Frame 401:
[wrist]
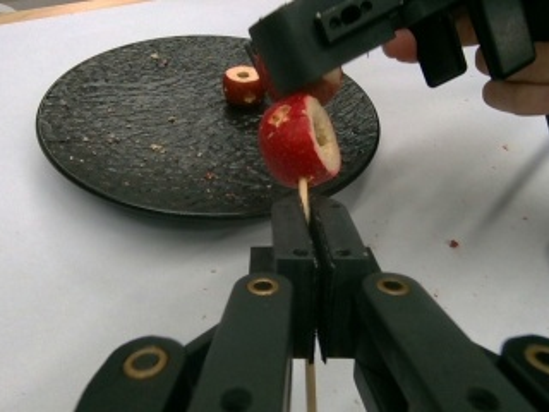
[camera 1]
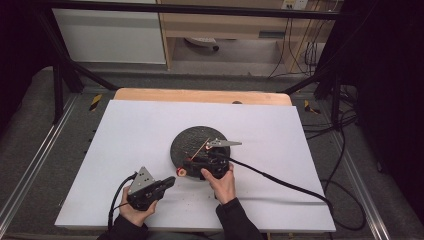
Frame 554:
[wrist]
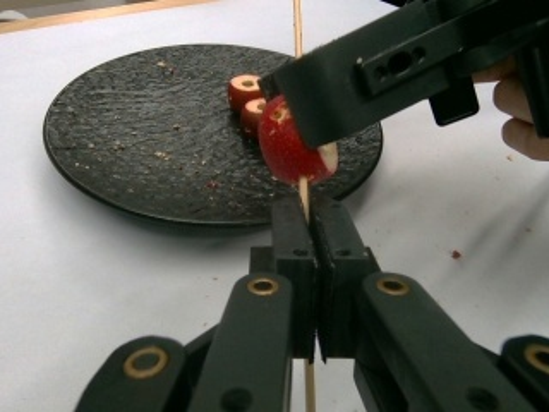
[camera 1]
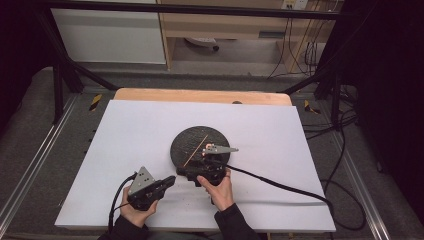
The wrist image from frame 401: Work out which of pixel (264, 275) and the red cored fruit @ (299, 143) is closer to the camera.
pixel (264, 275)
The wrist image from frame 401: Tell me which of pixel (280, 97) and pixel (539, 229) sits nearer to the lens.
pixel (280, 97)
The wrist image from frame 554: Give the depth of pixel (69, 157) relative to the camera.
around 7.6 inches
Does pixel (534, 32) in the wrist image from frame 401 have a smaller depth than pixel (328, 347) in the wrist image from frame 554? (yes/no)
no
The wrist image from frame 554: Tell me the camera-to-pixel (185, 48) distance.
around 12.0 inches
